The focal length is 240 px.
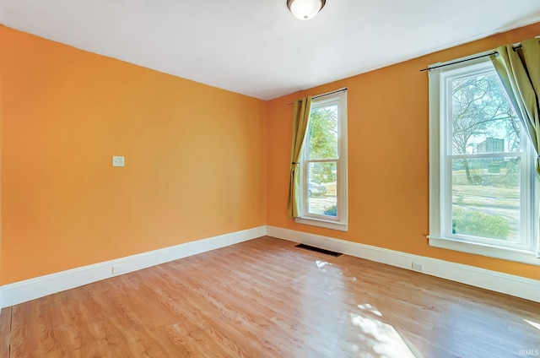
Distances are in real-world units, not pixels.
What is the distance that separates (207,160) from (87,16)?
209 cm

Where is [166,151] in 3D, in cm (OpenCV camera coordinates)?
(-140, -37, 325)

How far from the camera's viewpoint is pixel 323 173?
385 centimetres

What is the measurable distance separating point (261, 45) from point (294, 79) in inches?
43.0

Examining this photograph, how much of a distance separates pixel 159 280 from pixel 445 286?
10.0 feet

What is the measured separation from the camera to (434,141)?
2.73 m

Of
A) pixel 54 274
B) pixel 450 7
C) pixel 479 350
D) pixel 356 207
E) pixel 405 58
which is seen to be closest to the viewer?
pixel 479 350

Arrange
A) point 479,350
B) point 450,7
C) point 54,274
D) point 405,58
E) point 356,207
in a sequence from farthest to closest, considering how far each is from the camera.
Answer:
1. point 356,207
2. point 405,58
3. point 54,274
4. point 450,7
5. point 479,350

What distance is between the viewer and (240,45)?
2.53 metres

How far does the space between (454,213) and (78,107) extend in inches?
167

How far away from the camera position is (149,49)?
102 inches

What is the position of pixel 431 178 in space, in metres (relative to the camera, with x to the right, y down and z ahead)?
(1.85, 0.00, 2.74)

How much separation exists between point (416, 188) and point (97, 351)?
11.0ft

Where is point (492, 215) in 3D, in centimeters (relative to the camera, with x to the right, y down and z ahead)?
(226, 37, 244)

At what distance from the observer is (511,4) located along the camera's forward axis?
1.94m

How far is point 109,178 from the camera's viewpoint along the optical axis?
2777 mm

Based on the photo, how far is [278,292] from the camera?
241cm

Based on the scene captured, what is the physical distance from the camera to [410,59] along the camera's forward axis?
288 centimetres

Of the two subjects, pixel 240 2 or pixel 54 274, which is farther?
pixel 54 274

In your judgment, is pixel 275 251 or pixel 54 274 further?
pixel 275 251

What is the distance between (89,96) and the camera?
2615mm

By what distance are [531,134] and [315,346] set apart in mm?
2587

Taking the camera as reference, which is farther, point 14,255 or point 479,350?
point 14,255
